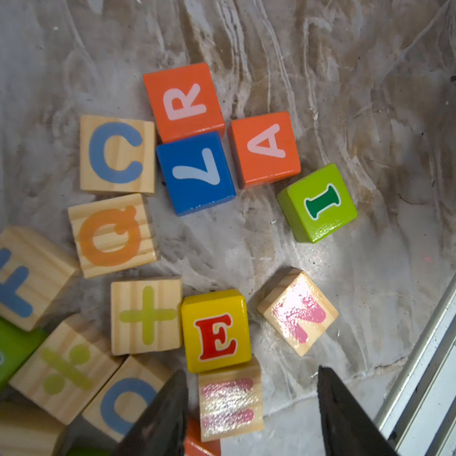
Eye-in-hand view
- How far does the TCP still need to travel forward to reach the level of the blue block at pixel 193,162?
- approximately 5.6 cm
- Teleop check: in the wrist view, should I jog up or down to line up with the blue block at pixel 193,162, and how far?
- up: 6.3 cm
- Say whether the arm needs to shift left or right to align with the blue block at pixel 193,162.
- left
